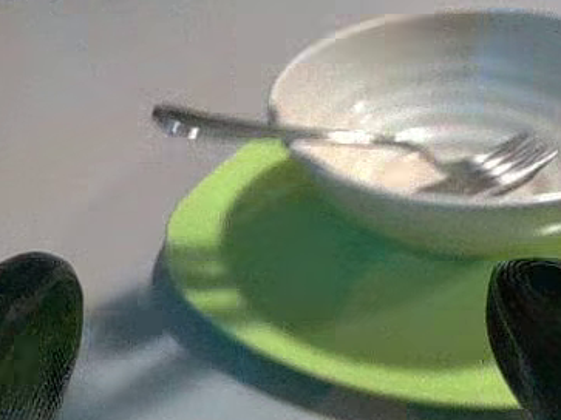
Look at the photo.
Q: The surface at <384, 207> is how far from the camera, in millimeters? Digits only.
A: 196
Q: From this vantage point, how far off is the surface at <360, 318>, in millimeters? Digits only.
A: 225
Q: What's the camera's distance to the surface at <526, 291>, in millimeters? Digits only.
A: 91
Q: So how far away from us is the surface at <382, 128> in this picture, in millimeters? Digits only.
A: 285
